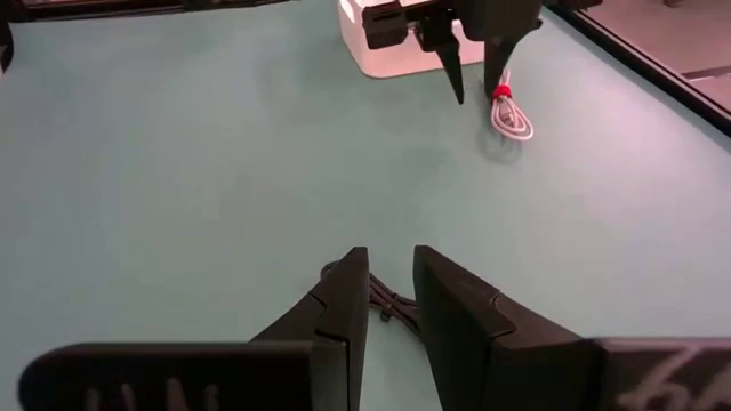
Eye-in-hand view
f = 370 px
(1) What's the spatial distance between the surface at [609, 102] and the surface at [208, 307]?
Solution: approx. 0.448 metres
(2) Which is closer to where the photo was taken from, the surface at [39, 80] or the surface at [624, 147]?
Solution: the surface at [624, 147]
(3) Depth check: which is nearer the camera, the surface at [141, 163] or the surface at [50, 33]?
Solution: the surface at [141, 163]
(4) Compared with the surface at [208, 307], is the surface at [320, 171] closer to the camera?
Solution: no
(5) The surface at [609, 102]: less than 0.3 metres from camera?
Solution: no
